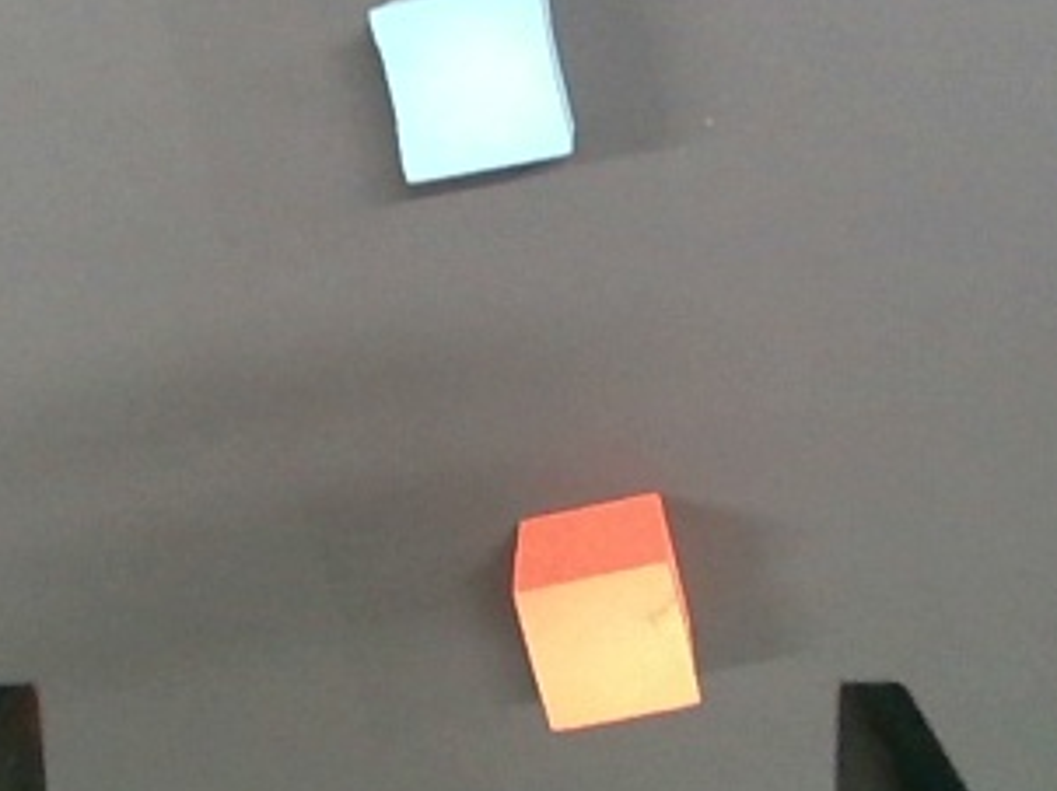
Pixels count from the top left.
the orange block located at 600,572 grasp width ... 6.2 cm
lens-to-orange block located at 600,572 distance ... 51.2 cm
